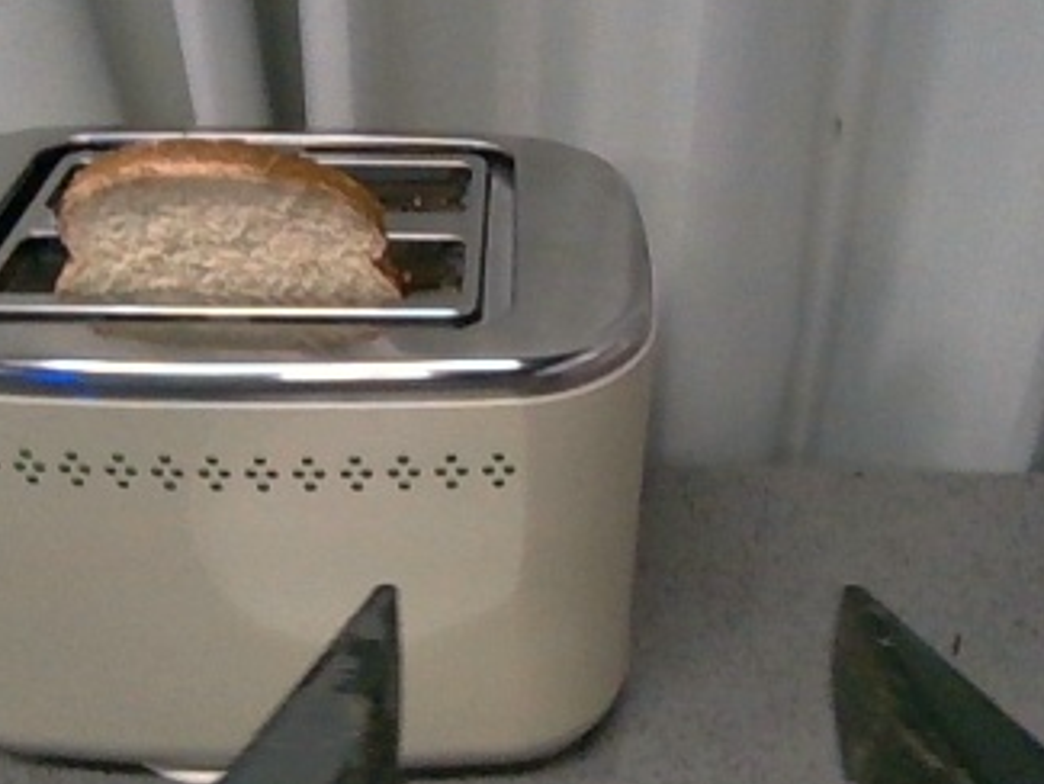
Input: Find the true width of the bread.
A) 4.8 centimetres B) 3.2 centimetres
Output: A
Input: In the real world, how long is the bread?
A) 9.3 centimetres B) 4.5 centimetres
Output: A
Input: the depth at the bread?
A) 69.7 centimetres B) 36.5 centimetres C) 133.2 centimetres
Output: B
